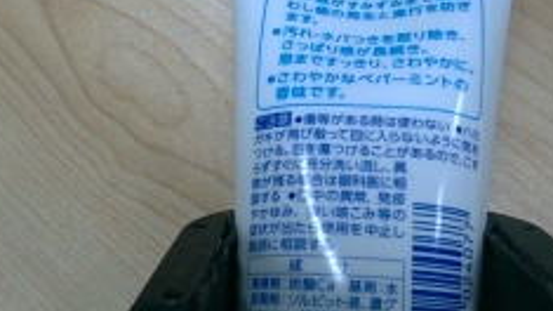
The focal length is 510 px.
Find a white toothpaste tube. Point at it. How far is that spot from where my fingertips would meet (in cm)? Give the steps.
Where the fingertips would meet: at (352, 246), depth ≈ 11.2 cm
White toothpaste tube: at (361, 206), depth ≈ 8.3 cm
Forward = object depth − fingertip depth = 8.3 − 11.2 = -2.9 cm
Right of the fingertips ≈ -0.1 cm
Down from the fingertips ≈ -0.8 cm
Distance = √(forward² + right² + down²) = √((-2.9)² + (-0.1)² + (-0.8)²) = 3.0 cm
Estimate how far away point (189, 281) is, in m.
0.07
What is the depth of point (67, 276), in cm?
11.5
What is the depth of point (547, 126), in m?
0.11
